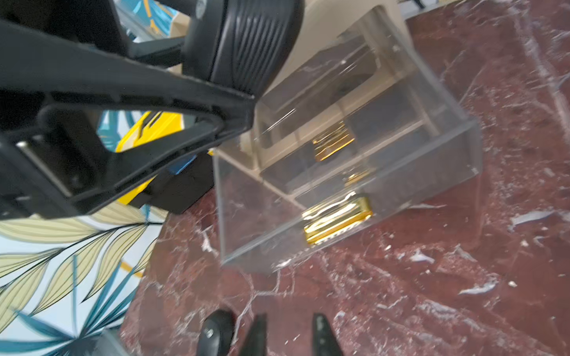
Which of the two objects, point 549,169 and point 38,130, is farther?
point 549,169

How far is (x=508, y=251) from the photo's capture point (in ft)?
0.880

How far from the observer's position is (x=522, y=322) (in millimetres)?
243

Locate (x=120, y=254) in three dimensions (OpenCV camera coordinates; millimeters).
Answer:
(-451, 197, 729)

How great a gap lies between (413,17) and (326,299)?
475mm

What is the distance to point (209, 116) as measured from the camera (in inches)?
4.12

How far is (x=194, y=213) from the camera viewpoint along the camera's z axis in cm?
65.6

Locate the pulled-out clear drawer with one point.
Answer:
[350, 193]

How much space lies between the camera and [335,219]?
170 millimetres

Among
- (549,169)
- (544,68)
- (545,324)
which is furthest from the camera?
(544,68)

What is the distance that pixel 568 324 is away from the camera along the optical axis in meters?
0.225

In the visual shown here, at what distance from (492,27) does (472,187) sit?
0.234 metres

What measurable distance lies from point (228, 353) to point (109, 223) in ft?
2.568

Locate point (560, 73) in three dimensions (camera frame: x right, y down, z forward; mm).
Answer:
(321, -113, 301)

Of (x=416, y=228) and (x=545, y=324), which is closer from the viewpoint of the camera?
(x=545, y=324)

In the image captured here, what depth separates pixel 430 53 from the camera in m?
0.421

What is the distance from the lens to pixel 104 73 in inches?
3.05

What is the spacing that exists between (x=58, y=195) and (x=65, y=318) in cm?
77.1
